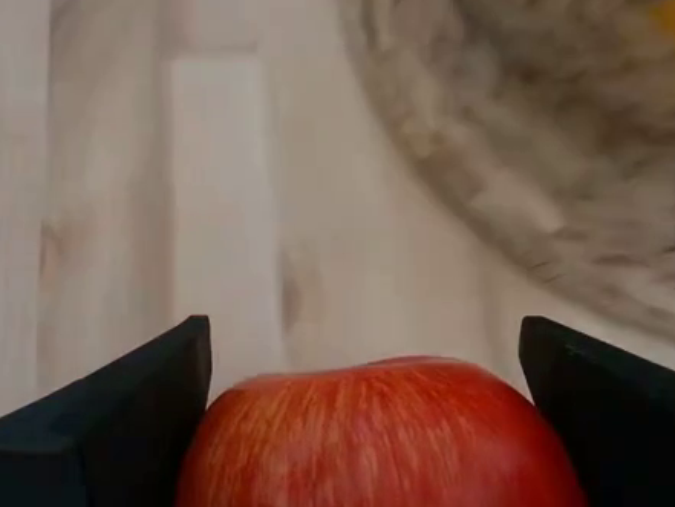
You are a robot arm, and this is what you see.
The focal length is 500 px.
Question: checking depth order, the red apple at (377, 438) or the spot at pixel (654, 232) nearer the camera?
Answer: The red apple at (377, 438)

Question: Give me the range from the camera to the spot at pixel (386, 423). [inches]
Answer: Around 3.0 inches

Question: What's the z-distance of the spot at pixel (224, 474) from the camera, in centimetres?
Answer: Around 7.6 centimetres

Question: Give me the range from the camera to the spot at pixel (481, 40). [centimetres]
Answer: Around 23.5 centimetres

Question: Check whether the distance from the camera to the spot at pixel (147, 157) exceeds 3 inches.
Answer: Yes

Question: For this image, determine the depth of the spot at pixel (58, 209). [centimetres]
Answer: Around 19.4 centimetres

